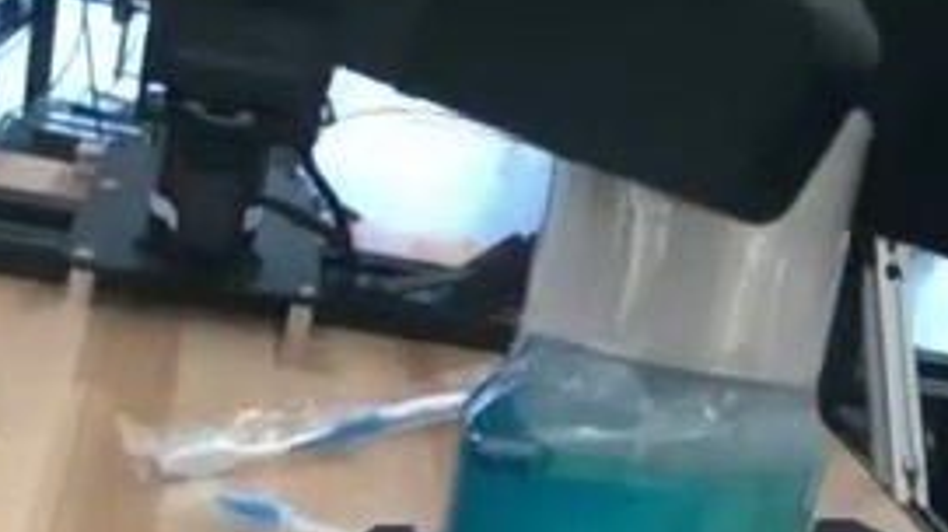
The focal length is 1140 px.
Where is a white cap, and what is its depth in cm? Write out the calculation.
Location: (690, 288)
Edge pixels: (552, 194), (840, 256)
Span in the image = sqrt((840 - 552)^2 + (256 - 194)^2) = 295 px
Physical span ≈ 2.2 cm
Distance = focal length * physical span / span in the image = 1140 * 2.2 / 295 = 8.5 cm
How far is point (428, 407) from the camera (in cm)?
52.8
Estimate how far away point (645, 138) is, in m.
0.07
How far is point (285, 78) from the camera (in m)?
0.54
